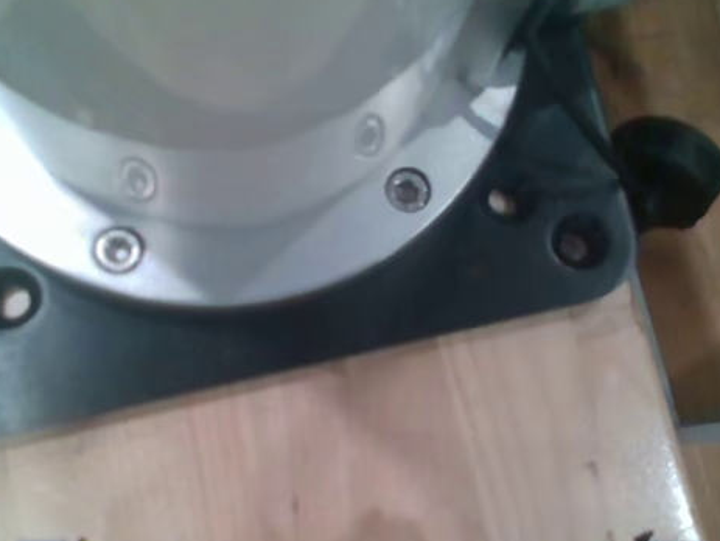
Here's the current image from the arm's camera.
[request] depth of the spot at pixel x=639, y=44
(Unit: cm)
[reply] 103.1 centimeters
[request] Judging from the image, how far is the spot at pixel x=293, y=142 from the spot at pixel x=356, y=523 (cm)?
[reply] 10.2 centimeters
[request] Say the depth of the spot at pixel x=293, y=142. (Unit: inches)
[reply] 4.3 inches
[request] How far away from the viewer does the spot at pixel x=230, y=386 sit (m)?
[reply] 0.190 meters
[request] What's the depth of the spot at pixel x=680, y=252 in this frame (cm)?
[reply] 95.5 centimeters
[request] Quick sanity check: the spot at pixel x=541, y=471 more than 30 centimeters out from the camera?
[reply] no
